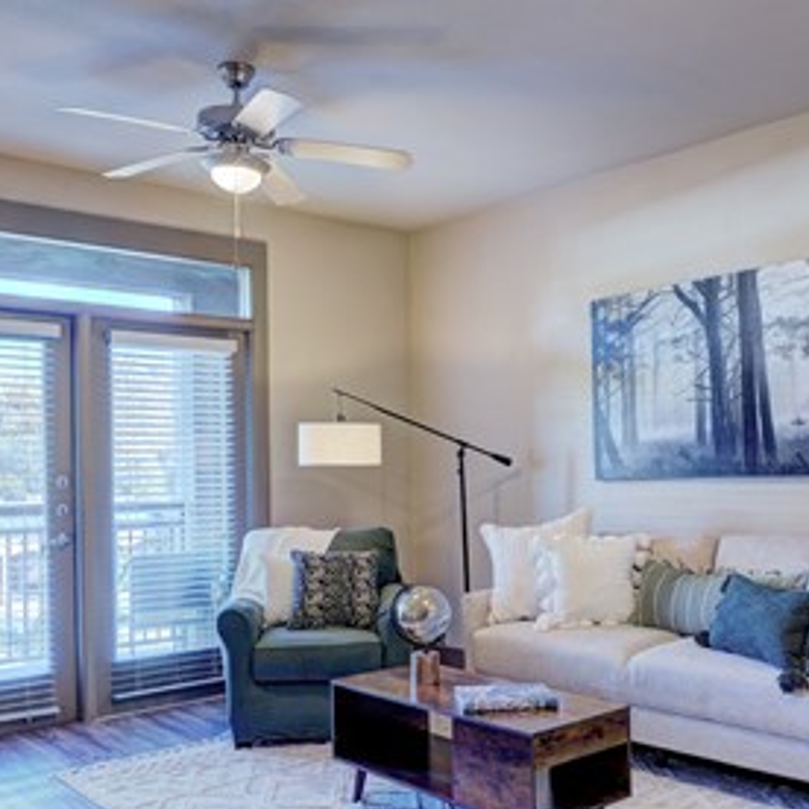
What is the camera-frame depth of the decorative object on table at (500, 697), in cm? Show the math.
Opposite edges: (452, 701), (558, 694)
Actual size across the line of sight ≈ 35.2 cm
Apparent size = √((558 − 452)² + (701 − 694)²) = 106 px
Focal length ≈ 920 px
Distance = focal length × actual size ÷ apparent size = 920 × 35.2 ÷ 106 = 305.5 cm
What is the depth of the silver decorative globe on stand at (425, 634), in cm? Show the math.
Opposite edges: (424, 584), (417, 686)
Actual size across the line of sight ≈ 39.0 cm
Apparent size = √((424 − 417)² + (686 − 584)²) = 102 px
Distance = focal length × actual size ÷ apparent size = 920 × 39.0 ÷ 102 = 351.8 cm
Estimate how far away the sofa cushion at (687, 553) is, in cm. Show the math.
Opposite edges: (650, 553), (716, 553)
Actual size across the line of sight ≈ 30.6 cm
Apparent size = 716 − 650 = 66 px
Distance = focal length × actual size ÷ apparent size = 920 × 30.6 ÷ 66 = 426.5 cm
